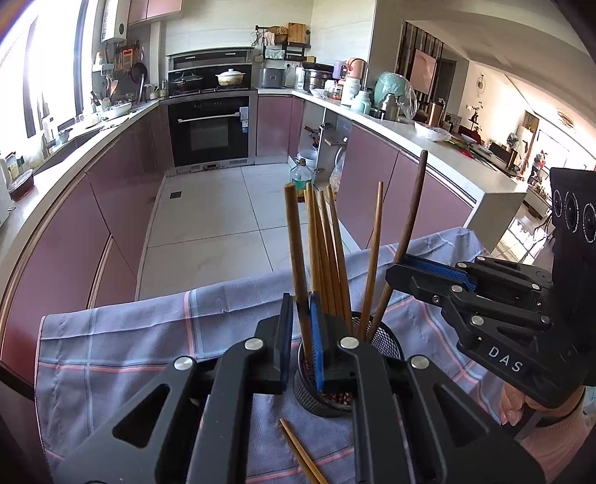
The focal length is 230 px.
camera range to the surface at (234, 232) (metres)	1.5
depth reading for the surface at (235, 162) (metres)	2.2
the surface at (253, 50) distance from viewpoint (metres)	1.8
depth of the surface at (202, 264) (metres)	1.3
